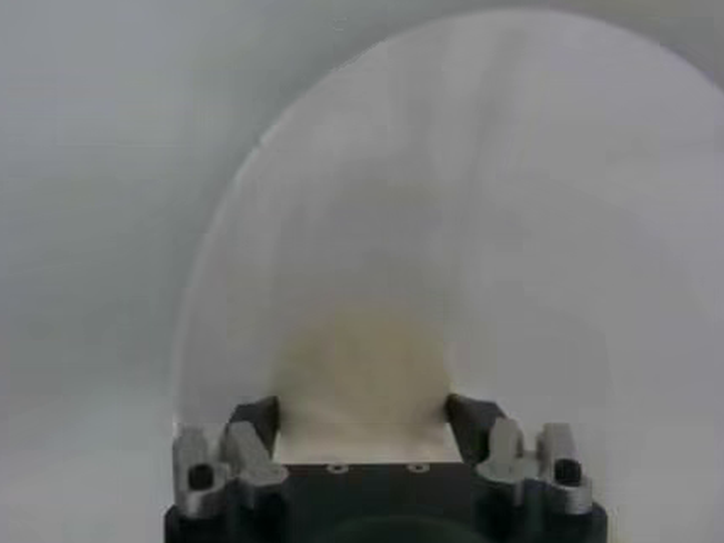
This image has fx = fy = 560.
Input: Pixel (222, 386) or pixel (638, 422), farther from camera? Answer in a sentence.
Output: It would be pixel (638, 422).
Input: Estimate the distance from the camera to pixel (163, 93). [centimeters] A rough figure will do. Tell me briefly.
Output: Depth: 22 cm.
Input: Is pixel (110, 239) set back farther from the camera than pixel (650, 498)? Write 1 for yes and 0 for no.
Output: 0
Input: How much more depth does pixel (645, 501) have than pixel (337, 22) in centimeters? A rough figure will do. Answer in a sentence.
Output: The gap is 4 cm.
Input: Say how far pixel (110, 239) is from pixel (650, 498). [centimeters] A rough figure will do. Answer in a sentence.
Output: They're about 28 cm apart.
Input: Checking: how far is pixel (222, 386) from pixel (337, 22) in centimeters? A rough figure will do. Answer in a sentence.
Output: They're about 16 cm apart.
